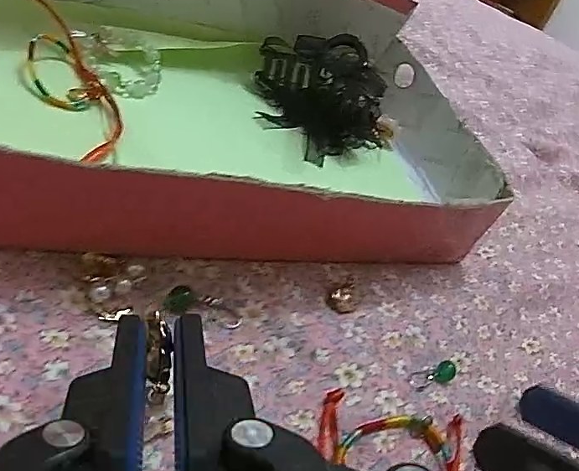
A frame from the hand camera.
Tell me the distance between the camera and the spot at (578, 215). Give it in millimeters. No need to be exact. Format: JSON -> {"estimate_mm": 424}
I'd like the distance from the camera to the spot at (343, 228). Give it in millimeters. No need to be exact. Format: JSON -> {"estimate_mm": 211}
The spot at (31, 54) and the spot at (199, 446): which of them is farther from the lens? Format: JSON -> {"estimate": "spot at (31, 54)"}
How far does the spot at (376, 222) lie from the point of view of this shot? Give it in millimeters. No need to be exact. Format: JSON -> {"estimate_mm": 214}
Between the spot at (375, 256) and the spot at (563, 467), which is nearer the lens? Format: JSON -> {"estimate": "spot at (563, 467)"}
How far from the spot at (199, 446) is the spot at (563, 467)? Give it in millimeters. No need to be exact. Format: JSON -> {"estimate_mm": 131}
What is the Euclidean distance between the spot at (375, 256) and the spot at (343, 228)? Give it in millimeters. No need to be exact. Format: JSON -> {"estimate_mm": 42}
